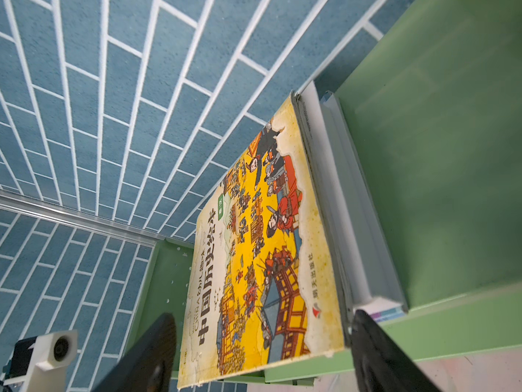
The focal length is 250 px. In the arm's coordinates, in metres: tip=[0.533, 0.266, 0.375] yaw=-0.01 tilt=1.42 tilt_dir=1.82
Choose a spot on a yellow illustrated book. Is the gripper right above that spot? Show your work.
Yellow illustrated book: at (262, 256)
Spot straight below the gripper: (338, 341)
Offset right in the image ≈ -0.059 m
Offset up in the image ≈ 0.066 m
Image right, in the arm's axes = (cos(yaw), sin(yaw)) = (cos(-0.01), sin(-0.01)) = (1.000, -0.010)
Image up, in the arm's axes = (-sin(yaw), cos(yaw)) = (0.010, 1.000)
Move = offset right × image right + offset up × image up = -0.059 × (1.000, -0.010) + 0.066 × (0.010, 1.000) = (-0.058, 0.067) m
Target = tip + move = (0.533, 0.266) + (-0.058, 0.067) = (0.475, 0.333) m
Distance to move = √((-0.058)² + 0.067²) = 0.089 m
Lined up (within 0.02 m)? 0.089 ≥ 0.02, so no
